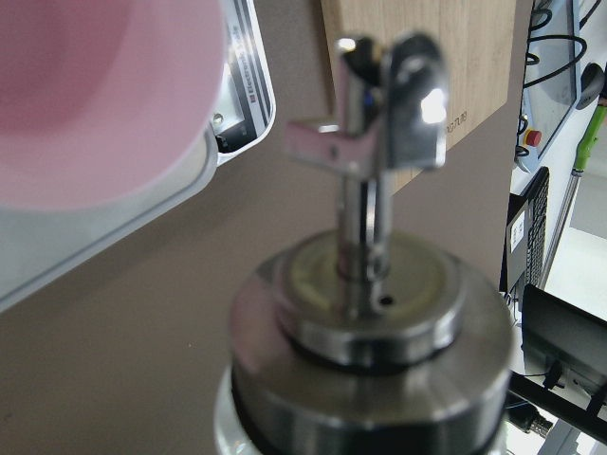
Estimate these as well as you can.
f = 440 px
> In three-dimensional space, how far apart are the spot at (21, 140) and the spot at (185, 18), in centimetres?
The estimated distance from the spot at (185, 18) to the spot at (21, 140) is 6.1 cm.
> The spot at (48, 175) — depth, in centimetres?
The z-distance from the camera to the spot at (48, 175) is 11.0 cm.
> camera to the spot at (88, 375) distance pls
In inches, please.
The spot at (88, 375) lies at roughly 10.3 in from the camera.
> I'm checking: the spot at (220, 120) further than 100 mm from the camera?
Yes.
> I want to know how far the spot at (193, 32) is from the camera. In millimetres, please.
Relative to the camera, the spot at (193, 32) sits at a depth of 115 mm.
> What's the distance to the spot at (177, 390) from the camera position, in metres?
The spot at (177, 390) is at a depth of 0.318 m.
